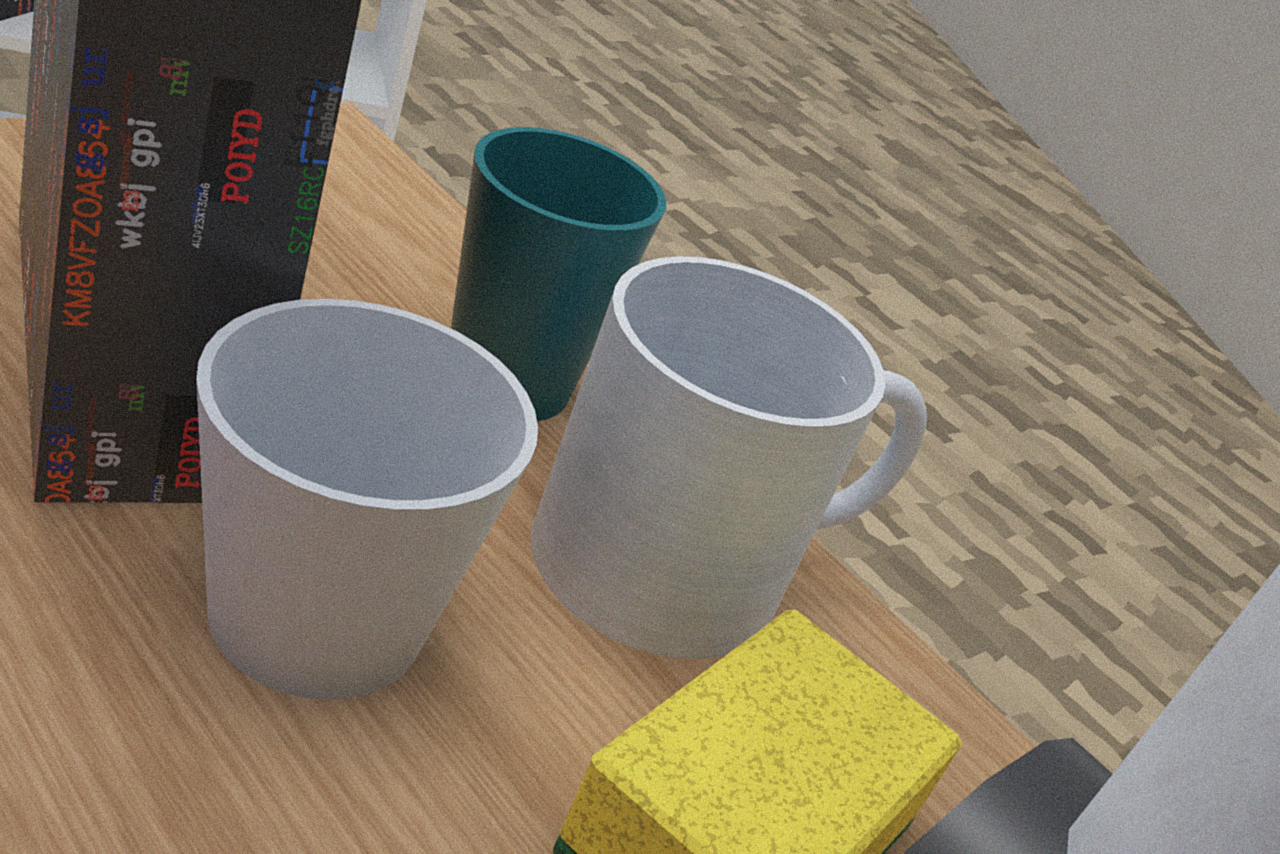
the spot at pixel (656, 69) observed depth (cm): 346
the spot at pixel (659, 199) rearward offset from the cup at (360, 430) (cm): 8
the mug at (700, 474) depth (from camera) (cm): 39
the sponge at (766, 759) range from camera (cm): 36
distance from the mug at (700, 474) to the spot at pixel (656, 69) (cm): 318
